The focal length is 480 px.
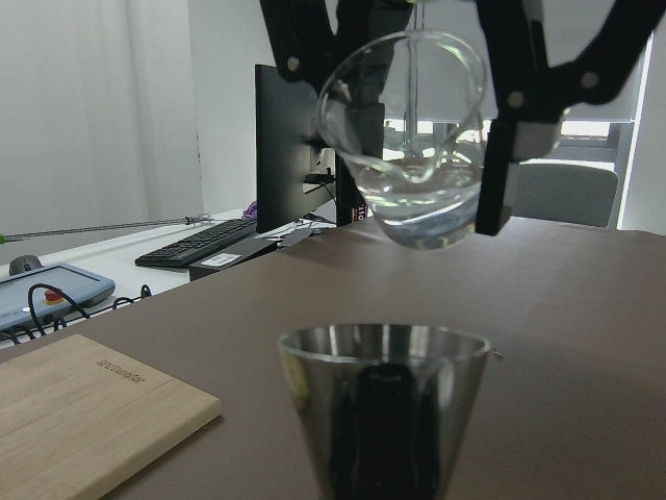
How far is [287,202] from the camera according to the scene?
1.044 m

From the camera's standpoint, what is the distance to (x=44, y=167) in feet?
7.877

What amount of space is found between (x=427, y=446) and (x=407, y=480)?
0.050m

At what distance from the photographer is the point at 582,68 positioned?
0.430 ft

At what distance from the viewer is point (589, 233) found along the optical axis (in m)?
1.085

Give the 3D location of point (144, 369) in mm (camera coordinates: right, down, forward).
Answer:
(-195, 120, 497)

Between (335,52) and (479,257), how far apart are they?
803mm

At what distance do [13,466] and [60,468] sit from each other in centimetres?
3.7

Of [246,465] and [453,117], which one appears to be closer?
[453,117]

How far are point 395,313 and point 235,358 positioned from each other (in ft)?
0.773

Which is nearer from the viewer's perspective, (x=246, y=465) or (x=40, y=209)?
(x=246, y=465)

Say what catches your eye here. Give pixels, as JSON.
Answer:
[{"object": "clear glass beaker", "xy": [411, 147]}]

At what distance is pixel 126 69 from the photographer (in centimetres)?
238.0

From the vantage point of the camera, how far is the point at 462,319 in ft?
2.151

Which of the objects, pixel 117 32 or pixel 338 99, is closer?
pixel 338 99

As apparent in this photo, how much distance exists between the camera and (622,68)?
0.127 m

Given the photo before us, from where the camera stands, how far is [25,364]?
507 millimetres

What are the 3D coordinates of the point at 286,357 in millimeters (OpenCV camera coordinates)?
(-17, 37, 172)
